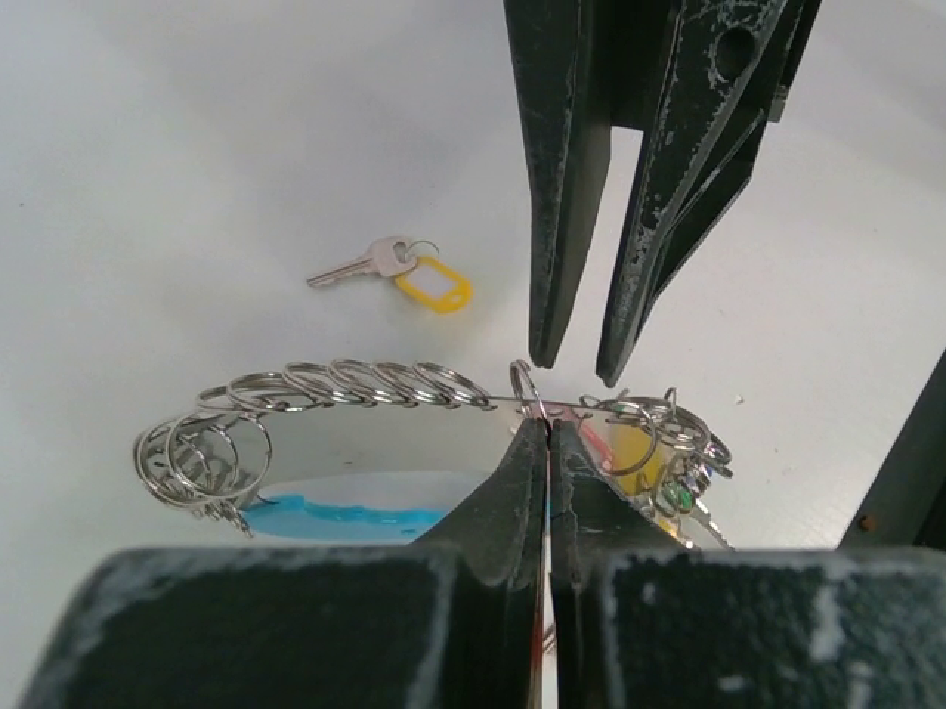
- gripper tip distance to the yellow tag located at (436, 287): 181 mm
